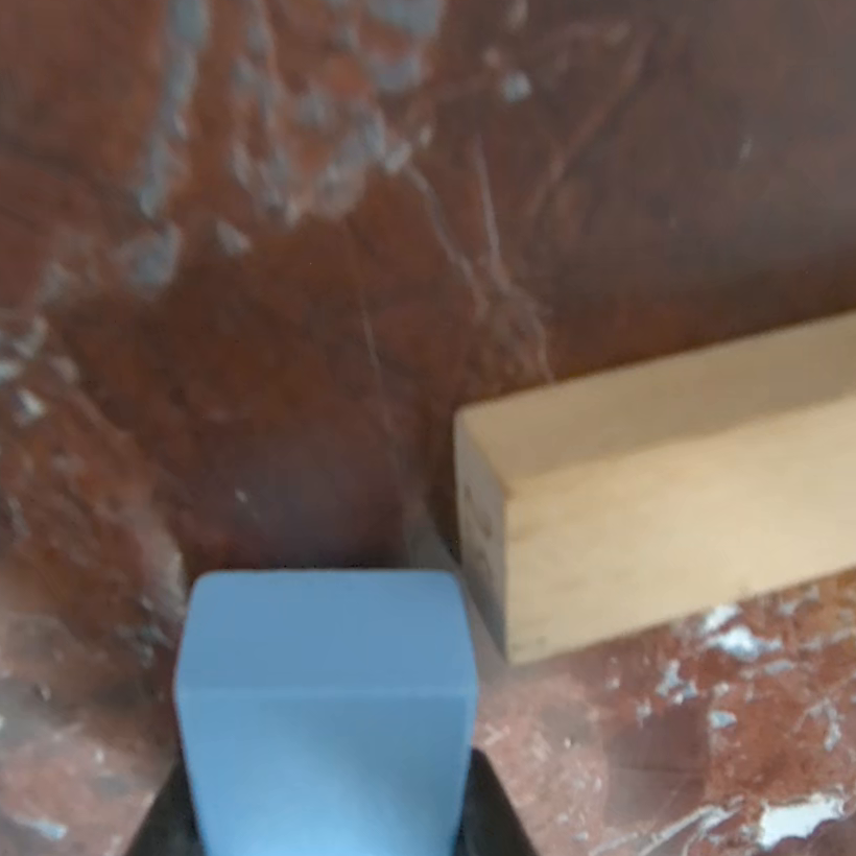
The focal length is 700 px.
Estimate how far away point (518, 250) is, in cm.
7.1
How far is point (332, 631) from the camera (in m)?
0.071
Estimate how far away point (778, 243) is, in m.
0.077
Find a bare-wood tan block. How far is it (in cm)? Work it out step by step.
Pixel: (686, 482)
Edge pixels: (785, 329), (848, 567)
Size in the image = √((848 - 785)² + (567 - 329)²) = 246 px
Actual size ≈ 2.7 cm
Depth = focal length · actual size / size in the image = 700 · 2.7 / 246 = 7.7 cm
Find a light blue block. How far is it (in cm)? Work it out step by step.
Pixel: (325, 669)
Edge pixels: (191, 783), (465, 783)
Size in the image = 465 - 191 = 274 px
Actual size ≈ 2.9 cm
Depth = focal length · actual size / size in the image = 700 · 2.9 / 274 = 7.4 cm
